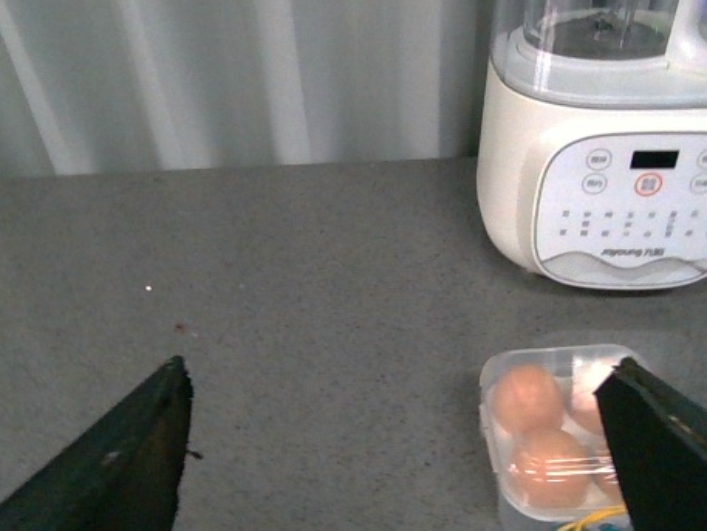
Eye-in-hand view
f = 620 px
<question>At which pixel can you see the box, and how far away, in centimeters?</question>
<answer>[553, 451], 32.7 cm</answer>
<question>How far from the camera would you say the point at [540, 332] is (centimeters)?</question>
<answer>It's 49.0 cm away.</answer>
